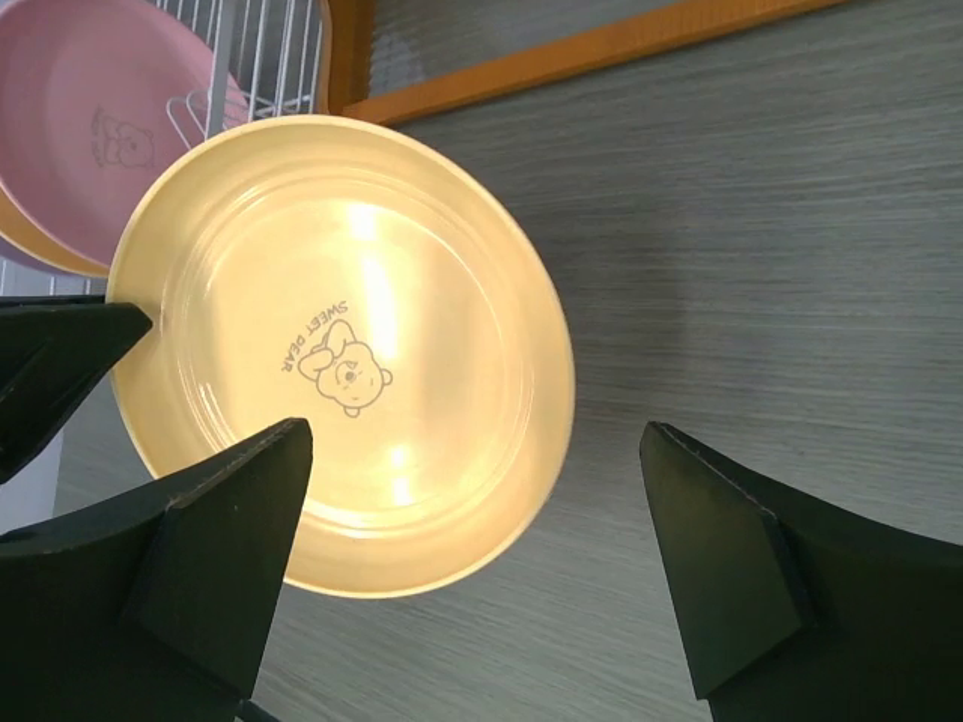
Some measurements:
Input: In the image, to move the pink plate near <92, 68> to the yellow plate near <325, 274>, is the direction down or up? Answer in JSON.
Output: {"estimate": "down"}
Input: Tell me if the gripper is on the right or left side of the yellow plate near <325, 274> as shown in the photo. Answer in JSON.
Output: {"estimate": "right"}
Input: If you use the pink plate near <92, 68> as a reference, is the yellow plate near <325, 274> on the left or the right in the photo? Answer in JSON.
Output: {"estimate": "right"}
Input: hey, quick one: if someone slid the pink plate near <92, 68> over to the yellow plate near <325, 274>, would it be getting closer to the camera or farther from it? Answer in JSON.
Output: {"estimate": "closer"}
